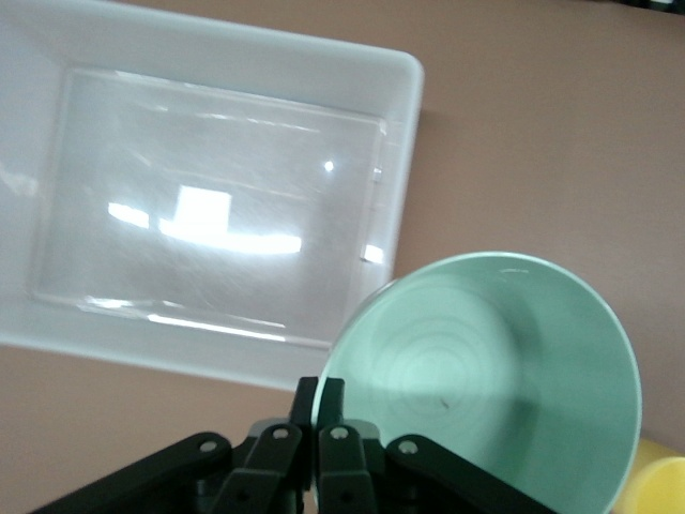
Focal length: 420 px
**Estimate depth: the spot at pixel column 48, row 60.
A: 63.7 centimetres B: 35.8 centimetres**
B: 35.8 centimetres

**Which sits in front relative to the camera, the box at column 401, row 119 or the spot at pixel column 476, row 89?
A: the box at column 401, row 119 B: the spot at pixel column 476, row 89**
A: the box at column 401, row 119

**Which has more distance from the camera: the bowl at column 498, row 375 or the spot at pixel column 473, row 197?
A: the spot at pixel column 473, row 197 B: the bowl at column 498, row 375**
A: the spot at pixel column 473, row 197

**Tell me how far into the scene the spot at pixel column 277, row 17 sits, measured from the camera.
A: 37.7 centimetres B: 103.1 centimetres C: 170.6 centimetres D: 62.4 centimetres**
A: 37.7 centimetres

